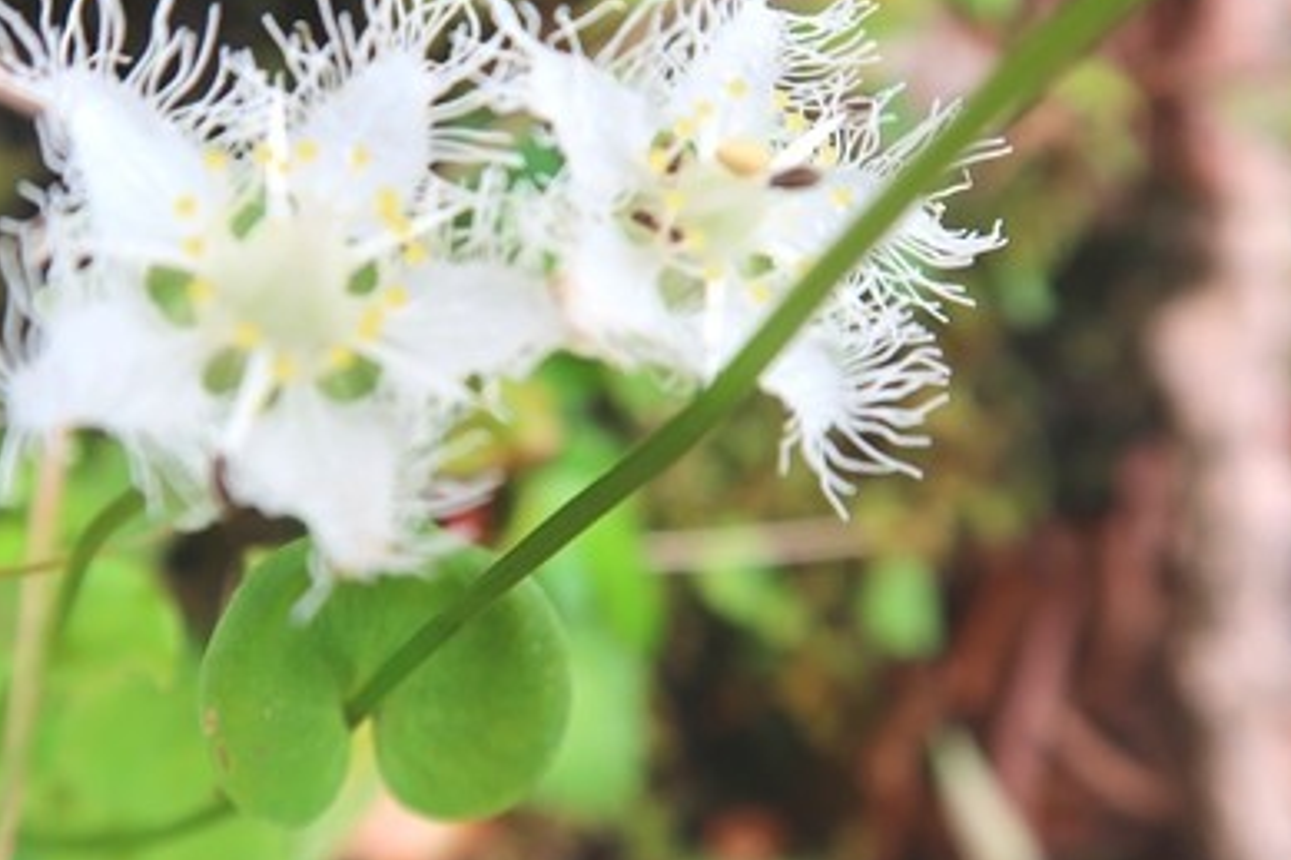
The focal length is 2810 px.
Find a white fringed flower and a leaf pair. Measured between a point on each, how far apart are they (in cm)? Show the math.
White fringed flower: at (263, 260), depth ≈ 10.6 cm
Leaf pair: at (413, 725), depth ≈ 11.1 cm
Difference in the image plane ≈ 1.9 cm
Depth difference = 11.1 - 10.6 = 0.5 cm
Straight-line distance = sqrt(difference in the image plane^2 + depth difference^2) = sqrt(1.9^2 + 0.5^2) = 2.0 cm
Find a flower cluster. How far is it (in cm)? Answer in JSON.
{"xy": [439, 240], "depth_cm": 10.6}
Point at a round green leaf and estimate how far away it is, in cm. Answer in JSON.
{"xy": [273, 698], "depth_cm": 10.6}
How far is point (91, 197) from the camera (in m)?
0.103
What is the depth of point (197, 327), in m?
0.105
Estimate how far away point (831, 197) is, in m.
0.111
